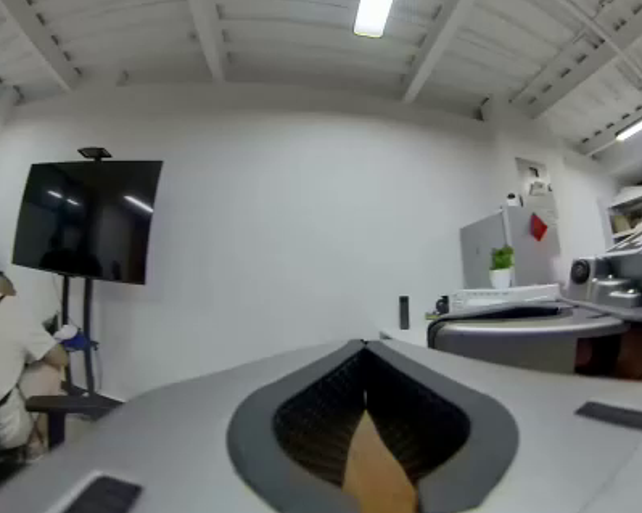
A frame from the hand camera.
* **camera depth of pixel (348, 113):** 1.71 m
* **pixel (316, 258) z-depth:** 1.58 m
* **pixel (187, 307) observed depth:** 1.48 m
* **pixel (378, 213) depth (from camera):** 1.64 m
